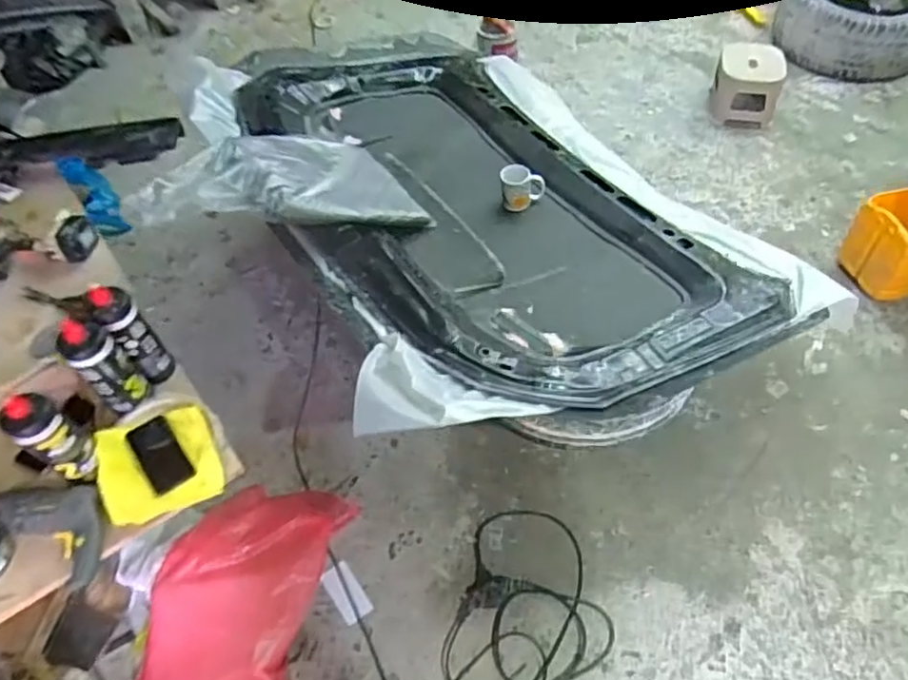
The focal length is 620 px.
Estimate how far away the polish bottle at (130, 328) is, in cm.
125.9
